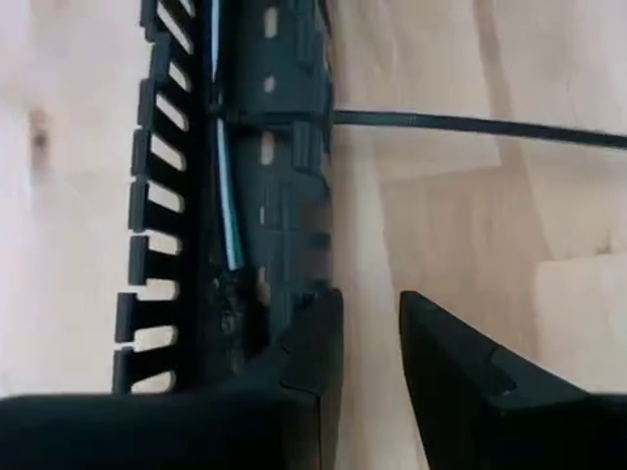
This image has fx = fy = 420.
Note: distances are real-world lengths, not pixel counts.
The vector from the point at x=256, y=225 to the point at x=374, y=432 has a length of 8 centimeters.
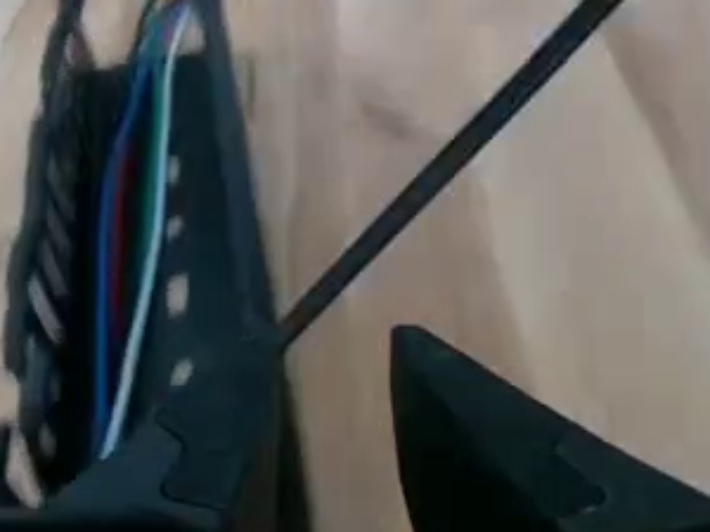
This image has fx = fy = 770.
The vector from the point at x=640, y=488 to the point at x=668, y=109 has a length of 20 centimeters.
